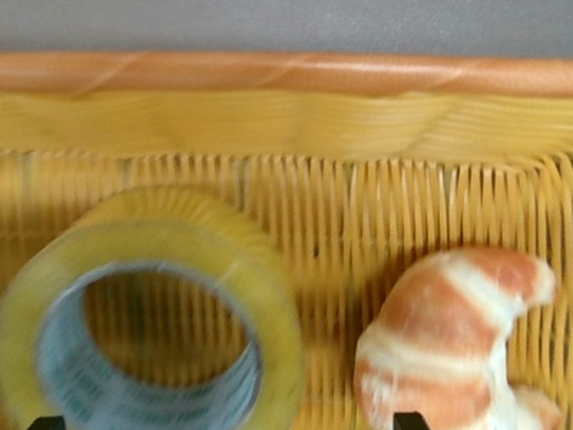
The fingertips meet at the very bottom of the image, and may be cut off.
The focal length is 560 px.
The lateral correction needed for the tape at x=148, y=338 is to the left.
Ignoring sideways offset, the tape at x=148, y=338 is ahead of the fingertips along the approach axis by 8.5 cm.
